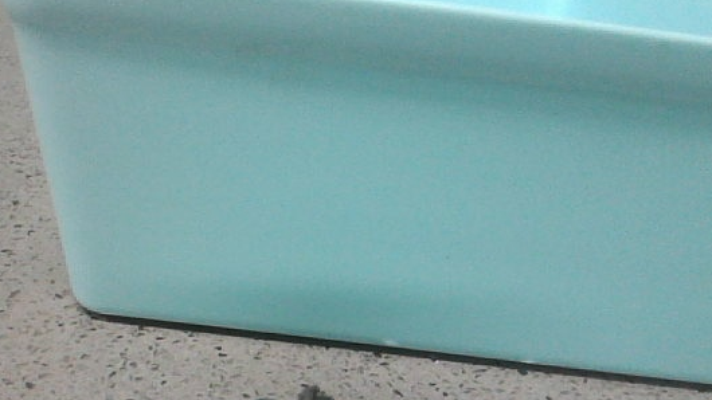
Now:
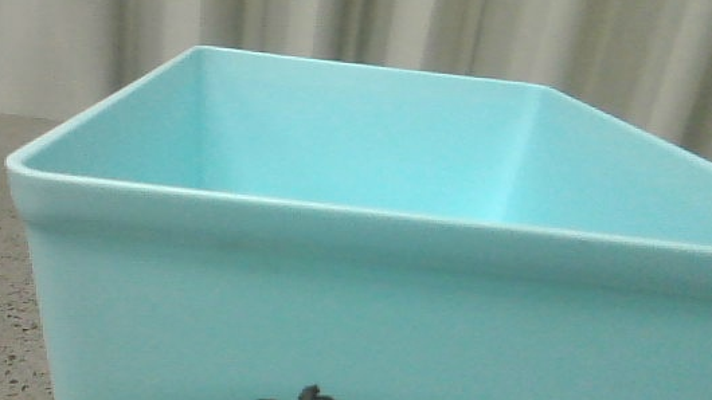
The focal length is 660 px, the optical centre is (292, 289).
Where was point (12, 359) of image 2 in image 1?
[16, 203]
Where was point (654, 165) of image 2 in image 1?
out of view
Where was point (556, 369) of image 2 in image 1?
[612, 202]
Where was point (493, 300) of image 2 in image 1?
[549, 118]
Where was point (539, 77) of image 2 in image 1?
out of view
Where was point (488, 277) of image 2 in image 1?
[546, 89]
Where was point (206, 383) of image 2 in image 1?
[222, 217]
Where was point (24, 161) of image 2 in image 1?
out of view
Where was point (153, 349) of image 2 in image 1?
[164, 177]
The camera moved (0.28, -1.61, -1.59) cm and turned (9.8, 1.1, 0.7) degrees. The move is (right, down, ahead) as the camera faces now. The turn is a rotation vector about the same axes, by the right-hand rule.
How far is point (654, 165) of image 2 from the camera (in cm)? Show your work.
Match in image 1: out of view, so can't triangulate
Depth ≈ 29.5 cm
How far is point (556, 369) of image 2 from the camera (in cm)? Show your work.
Match in image 1: (612, 202)
Lens distortion: small
Without the rotation = (612, 202) rotated by (-9.8, -1.1, -0.7) degrees = (594, 312)
Shift in y = 312 − 369 = -57 px
Pixels from centre = 312 − 289 = 23 px
Depth = (focal length × move down − pixels from centre × move ahead) / shift = (660 × (-1.61) − 23 × (-1.59)) / (-57) = (-1062.6 − (-36.57)) / (-57) = -1026.03 / (-57) = 18.0 cm
